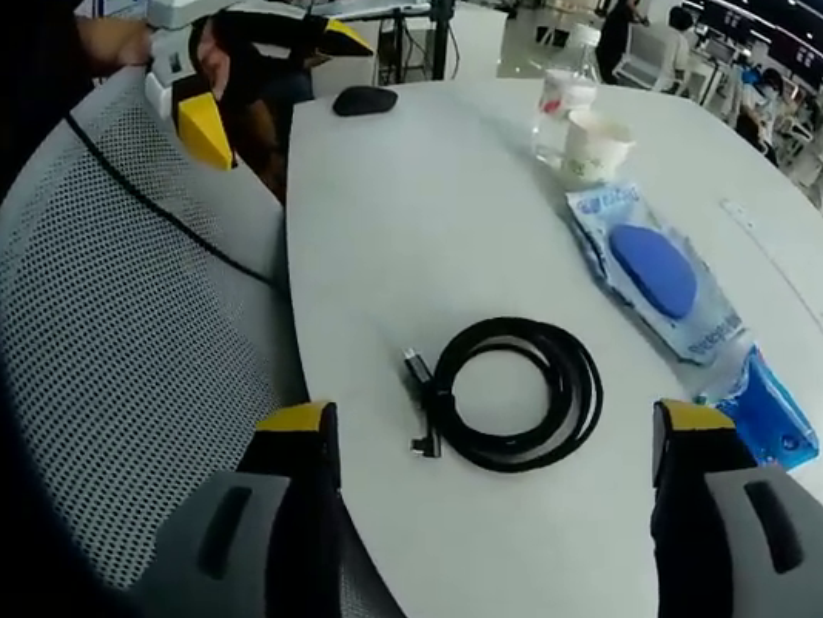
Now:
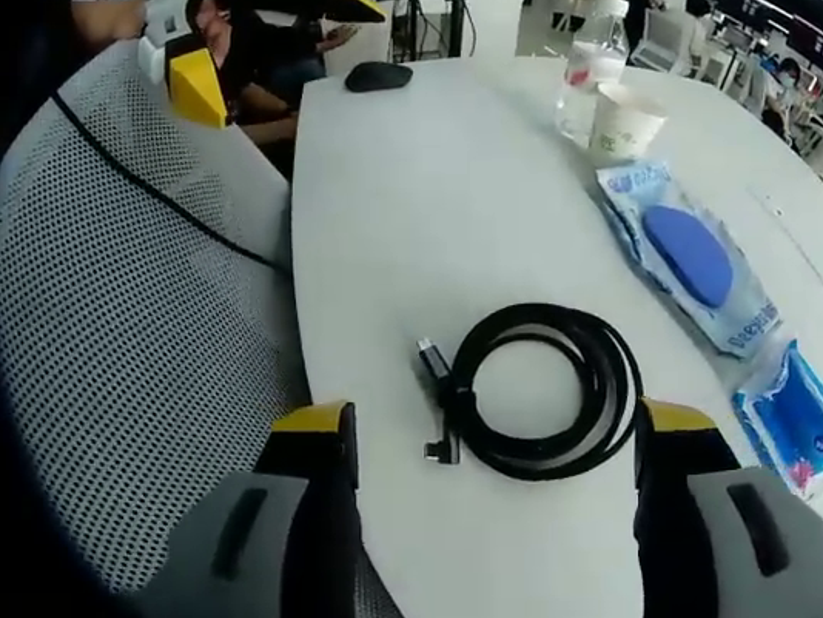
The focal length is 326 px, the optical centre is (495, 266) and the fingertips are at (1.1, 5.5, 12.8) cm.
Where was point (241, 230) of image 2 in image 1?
[240, 249]
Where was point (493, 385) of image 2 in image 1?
[470, 389]
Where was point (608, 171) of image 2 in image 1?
[577, 194]
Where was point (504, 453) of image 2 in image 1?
[481, 448]
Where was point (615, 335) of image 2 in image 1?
[579, 345]
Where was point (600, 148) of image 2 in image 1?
[571, 172]
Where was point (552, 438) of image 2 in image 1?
[523, 435]
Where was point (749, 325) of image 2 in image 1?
[711, 334]
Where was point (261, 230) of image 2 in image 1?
[257, 249]
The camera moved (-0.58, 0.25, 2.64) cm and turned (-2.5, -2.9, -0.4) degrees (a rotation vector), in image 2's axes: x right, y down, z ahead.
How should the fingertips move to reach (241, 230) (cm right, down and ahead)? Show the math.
In image 1: (240, 249)
Lens distortion: too large to triangulate
Estimated depth ≈ 18.3 cm
Right of the camera ≈ -18.5 cm
Down from the camera ≈ -2.6 cm
Offset = (right, down, depth) − fingertips = (-18.5, -2.6, 18.3) − (1.1, 5.5, 12.8) = (-19.6, -8.1, 5.5) cm
Between the fingers? no
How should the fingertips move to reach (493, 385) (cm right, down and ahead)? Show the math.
In image 1: (470, 389)
Lens distortion: small
With the camera's turn undone = (470, 389) rotated by (2.5, 2.9, 0.4) degrees = (486, 373)
Parallax in y = 373 − 385 = -12 px
Pixels from centre = 373 − 266 = 107 px
Depth = (focal length × move down − pixels from centre × move ahead) / parallax = (326 × 0.25 − 107 × 2.64) / (-12) = (81.5 − 282.48) / (-12) = -200.98 / (-12) = 16.7 cm
Right of the camera ≈ -0.1 cm
Down from the camera ≈ 6.4 cm
Offset = (right, down, depth) − fingertips = (-0.1, 6.4, 16.7) − (1.1, 5.5, 12.8) = (-1.2, 0.9, 3.9) cm
Between the fingers? no
